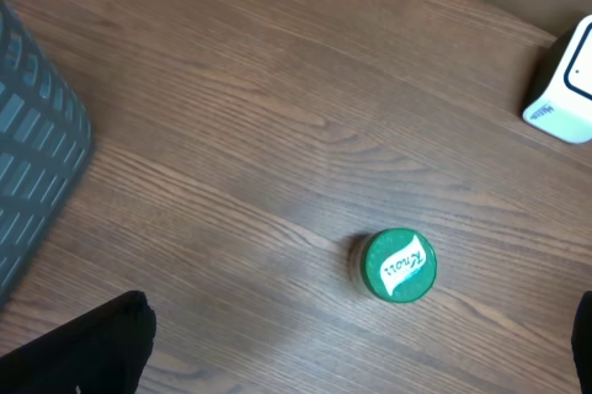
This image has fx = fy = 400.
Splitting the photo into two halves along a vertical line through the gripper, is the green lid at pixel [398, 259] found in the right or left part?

Right

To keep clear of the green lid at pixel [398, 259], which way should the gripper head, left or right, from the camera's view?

Left

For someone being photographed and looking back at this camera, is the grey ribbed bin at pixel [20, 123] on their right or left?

Right

